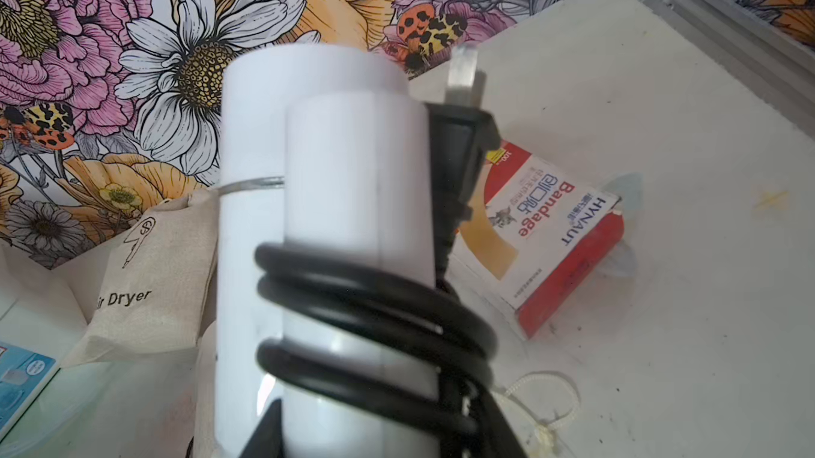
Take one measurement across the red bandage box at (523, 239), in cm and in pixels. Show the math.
Physical size ≈ 10.1 cm
Opposite edges: (483, 293), (569, 179)
Size in the image = √((569 − 483)² + (293 − 179)²) = 143 px
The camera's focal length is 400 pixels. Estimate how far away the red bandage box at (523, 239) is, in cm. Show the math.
Distance = focal length × physical size ÷ size in the image = 400 × 10.1 ÷ 143 = 28.3 cm
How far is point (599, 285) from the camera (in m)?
0.29
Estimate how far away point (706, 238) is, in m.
0.28
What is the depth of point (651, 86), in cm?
36.7
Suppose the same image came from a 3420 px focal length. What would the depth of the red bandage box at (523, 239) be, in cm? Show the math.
Distance = focal length × physical size ÷ size in the image = 3420 × 10.1 ÷ 143 = 241.6 cm
